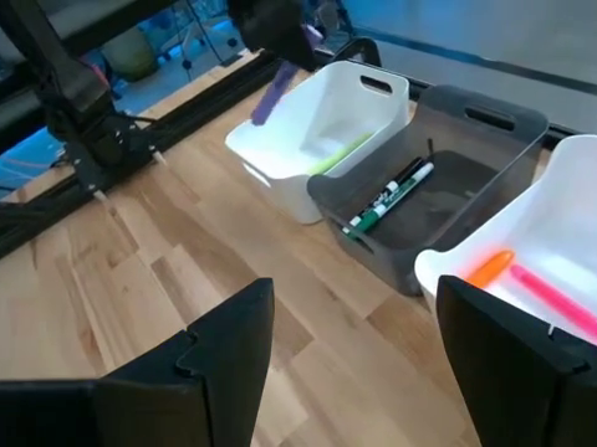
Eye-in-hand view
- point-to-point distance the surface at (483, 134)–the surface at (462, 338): 381mm.
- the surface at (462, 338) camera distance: 88mm.
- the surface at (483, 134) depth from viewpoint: 413mm.
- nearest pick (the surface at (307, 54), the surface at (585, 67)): The surface at (307, 54).
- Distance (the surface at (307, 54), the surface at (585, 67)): 2093mm.
